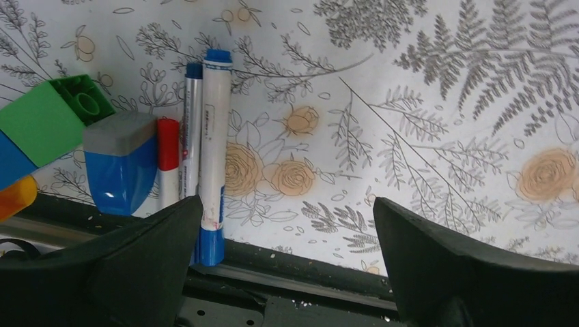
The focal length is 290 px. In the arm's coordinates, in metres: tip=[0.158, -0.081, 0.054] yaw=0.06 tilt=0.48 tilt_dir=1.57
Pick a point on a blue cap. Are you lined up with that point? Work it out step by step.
Blue cap: at (220, 56)
Where the gripper would land: (285, 167)
Error right in the picture ~ -0.035 m
Error up in the picture ~ 0.069 m
Picture right, in the arm's axes = (cos(yaw), sin(yaw)) = (cos(0.06), sin(0.06)) = (0.998, 0.060)
Picture up, in the arm's axes = (-sin(yaw), cos(yaw)) = (-0.060, 0.998)
Move = error right * picture right + error up * picture up = -0.035 * (0.998, 0.060) + 0.069 * (-0.060, 0.998) = (-0.039, 0.067) m
New position = tip + move = (0.158, -0.081) + (-0.039, 0.067) = (0.119, -0.014) m
Distance to move = sqrt((-0.039)**2 + 0.067**2) = 0.078 m
Lined up (within 0.02 m)? 0.078 >= 0.02, so no
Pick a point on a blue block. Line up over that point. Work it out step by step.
Blue block: at (17, 166)
Where the gripper would land: (285, 167)
Error right in the picture ~ -0.142 m
Error up in the picture ~ 0.015 m
Picture right, in the arm's axes = (cos(yaw), sin(yaw)) = (cos(0.06), sin(0.06)) = (0.998, 0.060)
Picture up, in the arm's axes = (-sin(yaw), cos(yaw)) = (-0.060, 0.998)
Move = error right * picture right + error up * picture up = -0.142 * (0.998, 0.060) + 0.015 * (-0.060, 0.998) = (-0.143, 0.006) m
New position = tip + move = (0.158, -0.081) + (-0.143, 0.006) = (0.015, -0.075) m
Distance to move = sqrt((-0.143)**2 + 0.006**2) = 0.143 m
Lined up to begin with (within 0.02 m)? 0.143 >= 0.02, so no
